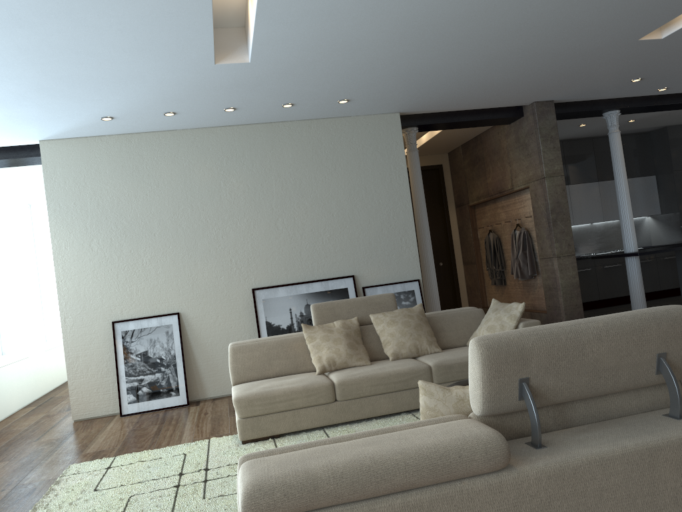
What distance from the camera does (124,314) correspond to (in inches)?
250

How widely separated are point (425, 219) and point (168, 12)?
4.46 m

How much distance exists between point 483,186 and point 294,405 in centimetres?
575

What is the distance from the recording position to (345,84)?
5743mm

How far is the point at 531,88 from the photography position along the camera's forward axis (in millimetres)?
6778

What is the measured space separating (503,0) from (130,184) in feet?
13.9

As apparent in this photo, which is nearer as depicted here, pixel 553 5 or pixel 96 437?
pixel 553 5

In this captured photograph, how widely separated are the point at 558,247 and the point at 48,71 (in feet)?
19.3

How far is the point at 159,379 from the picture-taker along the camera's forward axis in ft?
20.6

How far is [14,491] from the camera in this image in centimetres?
404

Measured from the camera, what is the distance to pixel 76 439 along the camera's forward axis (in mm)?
5362

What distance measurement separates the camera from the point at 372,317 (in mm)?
5230

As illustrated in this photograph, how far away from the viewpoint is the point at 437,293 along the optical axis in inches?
295

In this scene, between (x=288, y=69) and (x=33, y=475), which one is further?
(x=288, y=69)

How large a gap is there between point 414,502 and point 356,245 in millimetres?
5366

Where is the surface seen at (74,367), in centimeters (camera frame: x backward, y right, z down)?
(-624, -281, 117)

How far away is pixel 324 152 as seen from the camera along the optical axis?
22.5 feet

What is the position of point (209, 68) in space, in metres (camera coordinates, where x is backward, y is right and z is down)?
(-4.86, -1.08, -1.54)

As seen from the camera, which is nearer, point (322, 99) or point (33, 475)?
point (33, 475)

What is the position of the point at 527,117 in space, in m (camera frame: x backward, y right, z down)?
(-7.64, 2.41, -1.80)

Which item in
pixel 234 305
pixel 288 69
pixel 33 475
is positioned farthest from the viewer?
pixel 234 305

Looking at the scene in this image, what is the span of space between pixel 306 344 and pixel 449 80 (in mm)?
3074

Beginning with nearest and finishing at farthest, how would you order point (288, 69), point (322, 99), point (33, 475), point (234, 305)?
point (33, 475), point (288, 69), point (322, 99), point (234, 305)
